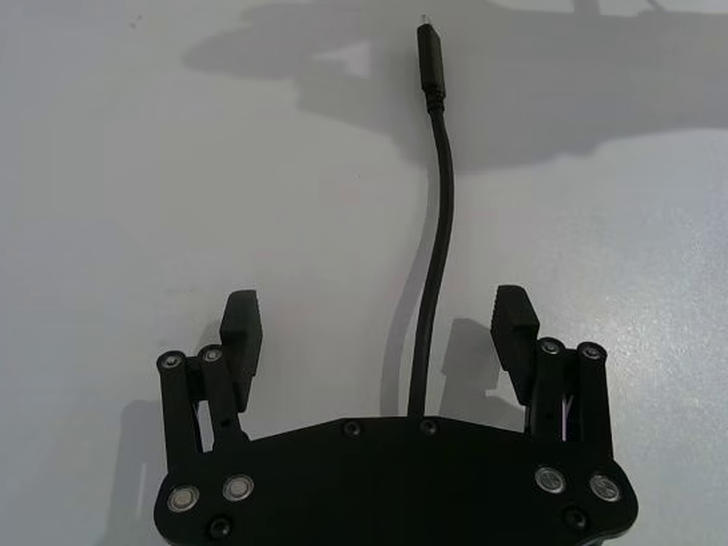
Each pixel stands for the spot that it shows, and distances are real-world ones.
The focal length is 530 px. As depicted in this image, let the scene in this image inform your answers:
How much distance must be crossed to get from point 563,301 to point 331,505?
123 mm

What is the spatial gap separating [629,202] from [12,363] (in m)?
0.248

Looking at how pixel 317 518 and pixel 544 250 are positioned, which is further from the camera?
pixel 544 250

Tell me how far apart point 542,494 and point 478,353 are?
0.084m

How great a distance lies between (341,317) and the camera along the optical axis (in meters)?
0.196

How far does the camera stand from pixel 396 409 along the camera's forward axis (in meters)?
0.184

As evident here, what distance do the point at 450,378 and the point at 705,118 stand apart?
0.154 metres

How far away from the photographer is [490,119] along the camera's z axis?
0.719ft

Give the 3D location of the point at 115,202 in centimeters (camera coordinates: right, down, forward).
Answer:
(-10.2, -2.9, 21.5)

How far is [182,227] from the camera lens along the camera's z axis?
8.28 inches

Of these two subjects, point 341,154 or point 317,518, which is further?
point 341,154

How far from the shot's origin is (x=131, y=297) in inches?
7.99

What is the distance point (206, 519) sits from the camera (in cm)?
10.0

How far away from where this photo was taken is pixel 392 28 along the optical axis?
23.8 cm

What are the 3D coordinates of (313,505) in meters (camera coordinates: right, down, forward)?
(-0.010, 0.046, 0.103)

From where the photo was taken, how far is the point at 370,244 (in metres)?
0.205

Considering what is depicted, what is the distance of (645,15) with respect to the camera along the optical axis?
23.6cm

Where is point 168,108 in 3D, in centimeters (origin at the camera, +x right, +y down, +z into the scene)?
(-8.6, -7.3, 23.1)

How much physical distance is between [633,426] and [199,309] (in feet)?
0.522

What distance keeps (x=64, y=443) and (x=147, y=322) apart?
53 mm

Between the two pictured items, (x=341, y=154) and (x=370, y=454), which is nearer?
(x=370, y=454)
